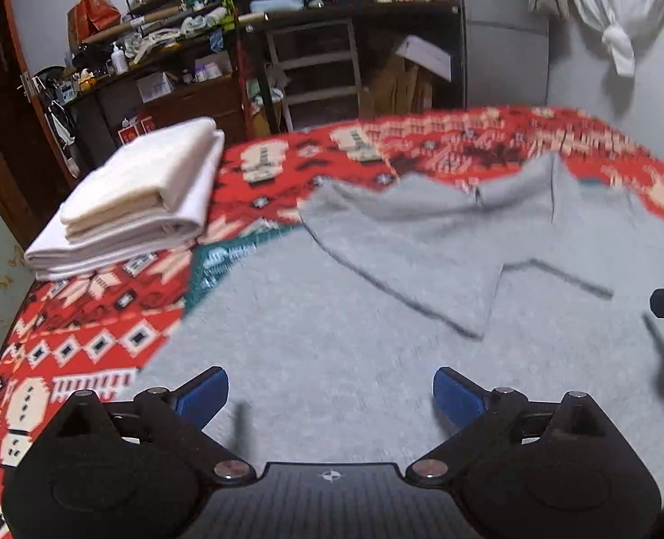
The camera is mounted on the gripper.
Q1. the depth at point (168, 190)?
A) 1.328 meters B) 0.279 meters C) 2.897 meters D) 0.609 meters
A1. B)

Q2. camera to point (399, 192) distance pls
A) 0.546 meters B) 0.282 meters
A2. B)

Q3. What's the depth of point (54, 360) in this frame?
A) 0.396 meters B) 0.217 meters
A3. B)

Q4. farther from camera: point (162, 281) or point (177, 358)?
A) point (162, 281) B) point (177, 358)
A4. A)

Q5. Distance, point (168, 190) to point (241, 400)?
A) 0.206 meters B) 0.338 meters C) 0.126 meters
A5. A)

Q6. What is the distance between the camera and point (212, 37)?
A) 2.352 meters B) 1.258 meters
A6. B)

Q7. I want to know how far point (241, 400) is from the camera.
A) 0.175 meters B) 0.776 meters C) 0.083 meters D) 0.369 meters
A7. A)

